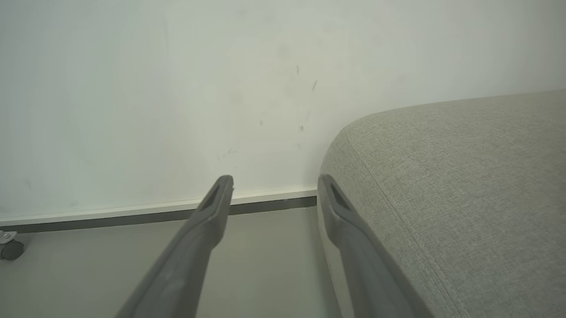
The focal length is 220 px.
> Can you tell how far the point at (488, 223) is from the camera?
The point at (488, 223) sits 14.8 cm from the camera.
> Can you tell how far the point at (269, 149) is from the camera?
The point at (269, 149) sits 50.8 cm from the camera.
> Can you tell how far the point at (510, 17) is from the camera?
The point at (510, 17) sits 36.1 cm from the camera.
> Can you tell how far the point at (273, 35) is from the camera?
The point at (273, 35) sits 37.9 cm from the camera.
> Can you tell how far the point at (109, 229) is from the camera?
The point at (109, 229) sits 62.3 cm from the camera.
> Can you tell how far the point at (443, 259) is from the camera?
The point at (443, 259) sits 14.8 cm from the camera.
